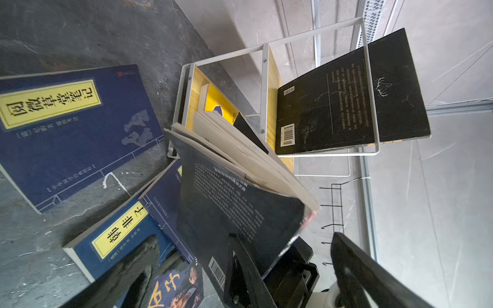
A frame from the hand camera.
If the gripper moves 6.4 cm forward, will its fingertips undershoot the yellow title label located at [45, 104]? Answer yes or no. yes
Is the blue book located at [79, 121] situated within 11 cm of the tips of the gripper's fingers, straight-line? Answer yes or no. no
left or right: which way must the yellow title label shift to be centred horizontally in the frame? right
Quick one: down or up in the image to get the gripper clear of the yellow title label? down
